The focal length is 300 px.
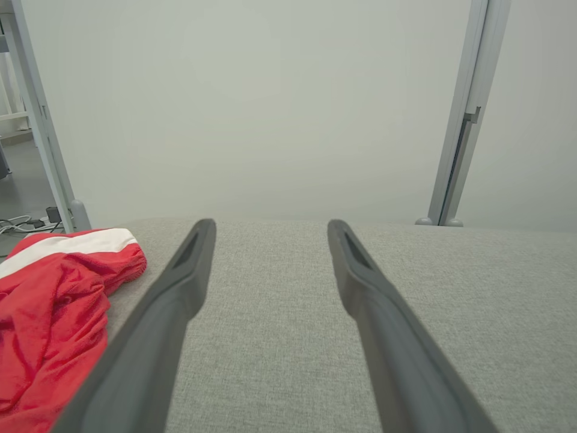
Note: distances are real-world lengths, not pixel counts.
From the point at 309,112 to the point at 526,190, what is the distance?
526 millimetres

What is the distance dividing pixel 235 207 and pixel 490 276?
592mm

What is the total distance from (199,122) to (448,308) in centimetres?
63.2

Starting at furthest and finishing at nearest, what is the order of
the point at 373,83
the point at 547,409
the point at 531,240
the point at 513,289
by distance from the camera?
the point at 373,83
the point at 531,240
the point at 513,289
the point at 547,409

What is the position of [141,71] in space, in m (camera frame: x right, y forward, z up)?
(-0.339, 0.653, 0.334)

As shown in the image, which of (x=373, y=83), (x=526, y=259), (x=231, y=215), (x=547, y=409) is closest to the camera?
(x=547, y=409)

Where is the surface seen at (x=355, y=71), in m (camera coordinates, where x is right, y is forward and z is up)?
(0.140, 0.604, 0.302)

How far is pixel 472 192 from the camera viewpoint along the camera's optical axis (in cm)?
69.1

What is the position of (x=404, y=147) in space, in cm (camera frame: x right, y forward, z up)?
(26.0, 66.2, 15.5)

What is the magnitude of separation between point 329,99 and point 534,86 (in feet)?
1.344

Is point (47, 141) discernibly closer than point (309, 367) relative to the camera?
No

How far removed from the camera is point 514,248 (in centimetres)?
37.4

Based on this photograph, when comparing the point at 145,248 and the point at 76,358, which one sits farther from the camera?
the point at 145,248

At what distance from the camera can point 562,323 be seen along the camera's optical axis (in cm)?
25.5

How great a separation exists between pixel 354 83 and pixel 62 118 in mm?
735

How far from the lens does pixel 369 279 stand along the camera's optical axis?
0.255 ft

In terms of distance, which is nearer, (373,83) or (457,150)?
(373,83)

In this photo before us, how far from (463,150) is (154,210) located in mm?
793

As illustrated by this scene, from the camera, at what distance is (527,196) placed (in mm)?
678

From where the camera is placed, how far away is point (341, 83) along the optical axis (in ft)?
2.030

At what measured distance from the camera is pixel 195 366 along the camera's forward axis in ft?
0.742

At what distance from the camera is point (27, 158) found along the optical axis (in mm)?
2078

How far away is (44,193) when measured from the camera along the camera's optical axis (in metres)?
1.489
